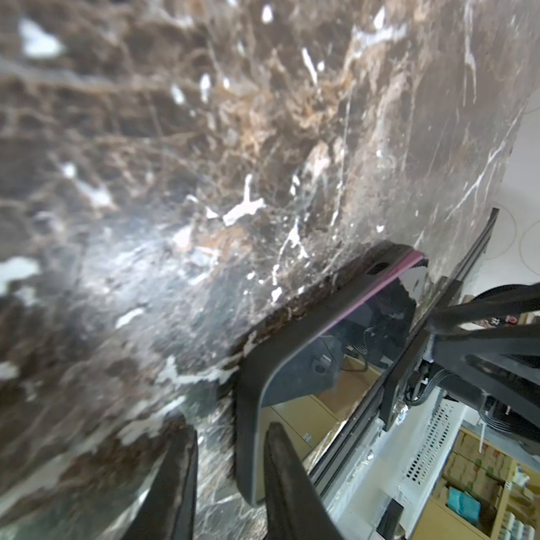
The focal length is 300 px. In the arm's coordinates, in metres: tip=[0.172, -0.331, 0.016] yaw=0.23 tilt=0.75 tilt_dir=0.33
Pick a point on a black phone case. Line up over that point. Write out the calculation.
Black phone case: at (247, 411)
Going straight down, the gripper lands at: (204, 423)
Gap right in the picture ≈ 0.013 m
Gap up in the picture ≈ 0.002 m
Picture right, in the arm's axes = (cos(yaw), sin(yaw)) = (cos(0.23), sin(0.23)) = (0.974, 0.228)
Picture up, in the arm's axes = (-sin(yaw), cos(yaw)) = (-0.228, 0.974)
Move = gap right × picture right + gap up × picture up = 0.013 × (0.974, 0.228) + 0.002 × (-0.228, 0.974) = (0.012, 0.005) m
Target = tip + move = (0.172, -0.331) + (0.012, 0.005) = (0.184, -0.326) m
Distance to move = √(0.012² + 0.005²) = 0.013 m
Lined up already (within 0.02 m)? 0.013 < 0.02, so yes
